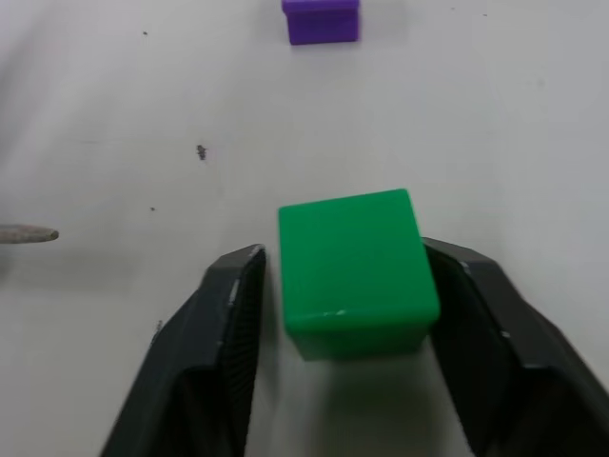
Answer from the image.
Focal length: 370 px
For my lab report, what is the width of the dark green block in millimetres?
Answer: approx. 29 millimetres
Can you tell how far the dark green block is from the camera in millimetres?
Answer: approx. 74 millimetres
